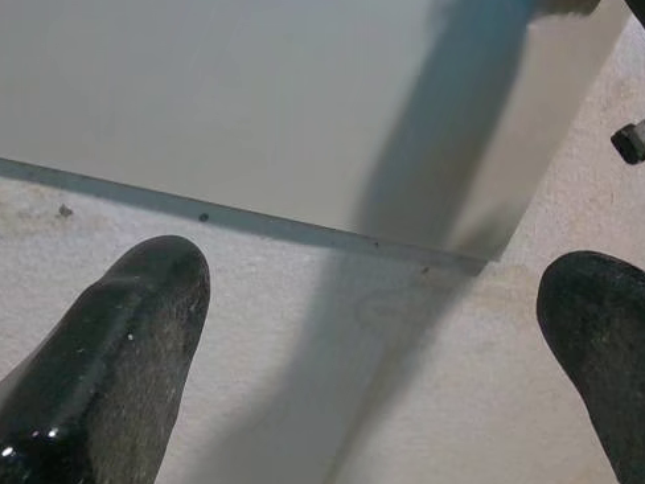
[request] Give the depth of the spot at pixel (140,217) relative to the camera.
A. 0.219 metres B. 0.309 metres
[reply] A.
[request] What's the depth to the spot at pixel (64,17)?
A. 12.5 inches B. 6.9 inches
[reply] B.
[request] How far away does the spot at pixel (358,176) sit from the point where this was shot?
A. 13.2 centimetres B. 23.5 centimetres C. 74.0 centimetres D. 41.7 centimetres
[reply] B.
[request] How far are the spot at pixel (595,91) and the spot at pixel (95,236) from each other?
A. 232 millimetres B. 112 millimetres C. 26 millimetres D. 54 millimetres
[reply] A.
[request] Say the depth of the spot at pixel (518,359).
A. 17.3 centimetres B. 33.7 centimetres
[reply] B.
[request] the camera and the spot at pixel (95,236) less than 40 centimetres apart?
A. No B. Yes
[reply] B.
